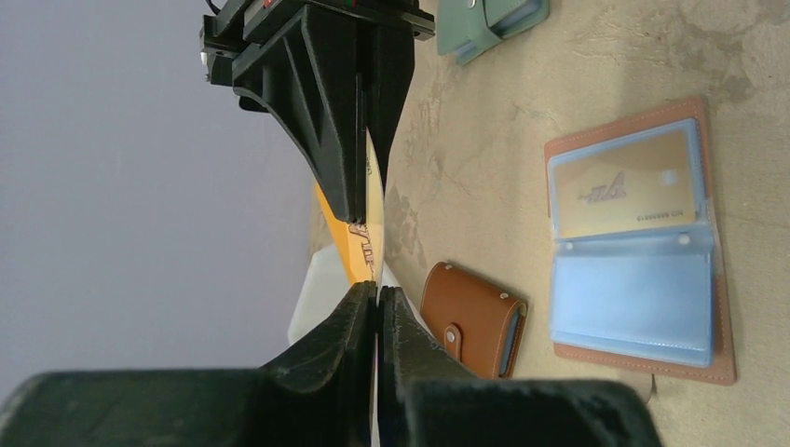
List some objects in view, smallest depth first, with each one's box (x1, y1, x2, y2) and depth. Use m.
gold plastic card: [315, 132, 384, 286], 0.168 m
open brown card holder: [544, 97, 736, 385], 0.214 m
gold plastic card: [551, 130, 696, 238], 0.242 m
brown leather wallet: [420, 263, 527, 378], 0.336 m

